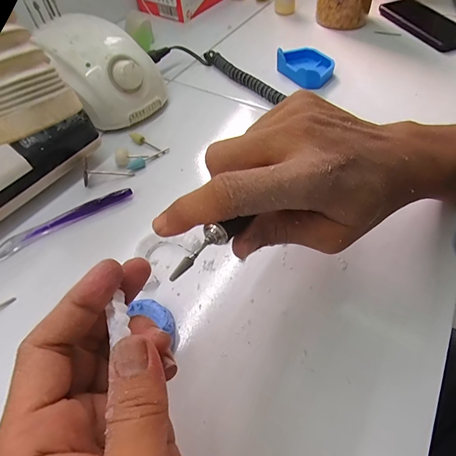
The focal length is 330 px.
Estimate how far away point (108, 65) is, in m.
0.347
